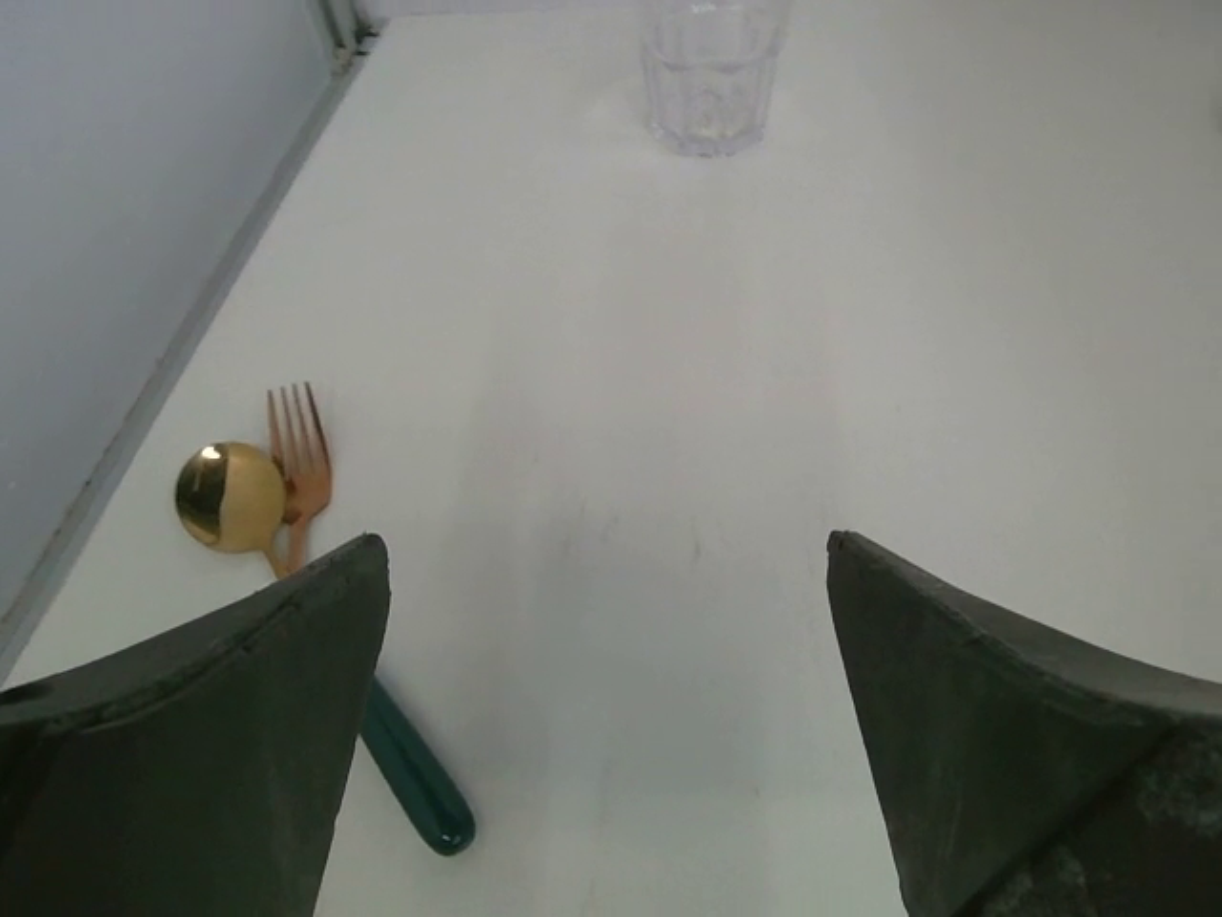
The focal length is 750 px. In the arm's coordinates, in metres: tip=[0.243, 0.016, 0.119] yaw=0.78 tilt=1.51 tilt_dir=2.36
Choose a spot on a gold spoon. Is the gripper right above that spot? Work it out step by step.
Gold spoon: pixel (231, 486)
Where the gripper would land: (644, 719)
Offset right in the picture ≈ -0.150 m
Offset up in the picture ≈ 0.083 m
Picture right, in the arm's axes = (cos(yaw), sin(yaw)) = (cos(0.78), sin(0.78)) = (0.711, 0.703)
Picture up, in the arm's axes = (-sin(yaw), cos(yaw)) = (-0.703, 0.711)
Move = offset right × picture right + offset up × picture up = -0.150 × (0.711, 0.703) + 0.083 × (-0.703, 0.711) = (-0.165, -0.046) m
Goal = tip + move = (0.243, 0.016) + (-0.165, -0.046) = (0.078, -0.030) m
Distance to move = √((-0.165)² + (-0.046)²) = 0.171 m
Lined up (within 0.02 m)? 0.171 ≥ 0.02, so no
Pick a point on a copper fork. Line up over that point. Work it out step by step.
Copper fork: pixel (302, 457)
Where the gripper would land: (644, 719)
Offset right in the picture ≈ -0.141 m
Offset up in the picture ≈ 0.112 m
Picture right, in the arm's axes = (cos(yaw), sin(yaw)) = (cos(0.78), sin(0.78)) = (0.711, 0.703)
Picture up, in the arm's axes = (-sin(yaw), cos(yaw)) = (-0.703, 0.711)
Move = offset right × picture right + offset up × picture up = -0.141 × (0.711, 0.703) + 0.112 × (-0.703, 0.711) = (-0.179, -0.019) m
Goal = tip + move = (0.243, 0.016) + (-0.179, -0.019) = (0.064, -0.003) m
Distance to move = √((-0.179)² + (-0.019)²) = 0.180 m
Already lined up (within 0.02 m)? 0.180 ≥ 0.02, so no
